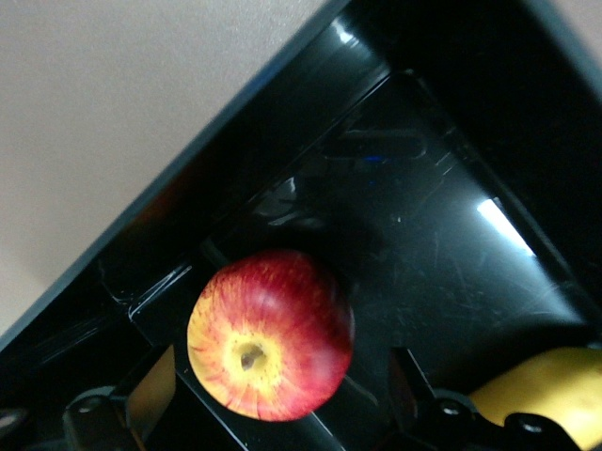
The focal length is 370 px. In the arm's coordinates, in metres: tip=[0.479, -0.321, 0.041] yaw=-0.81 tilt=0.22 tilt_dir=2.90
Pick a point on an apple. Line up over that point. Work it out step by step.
Apple: pixel (270, 324)
Where the gripper would land: (281, 367)
Gap right in the image ~ 0.001 m
Gap up in the image ~ 0.030 m
Image right, in the arm's axes = (cos(yaw), sin(yaw)) = (cos(-0.81), sin(-0.81)) = (0.689, -0.724)
Image up, in the arm's axes = (-sin(yaw), cos(yaw)) = (0.724, 0.689)
Move = gap right * image right + gap up * image up = 0.001 * (0.689, -0.724) + 0.030 * (0.724, 0.689) = (0.022, 0.020) m
New position = tip + move = (0.479, -0.321) + (0.022, 0.020) = (0.501, -0.301) m
Distance to move = sqrt(0.022**2 + 0.020**2) = 0.030 m
Lined up to begin with (within 0.02 m)? 0.030 >= 0.02, so no
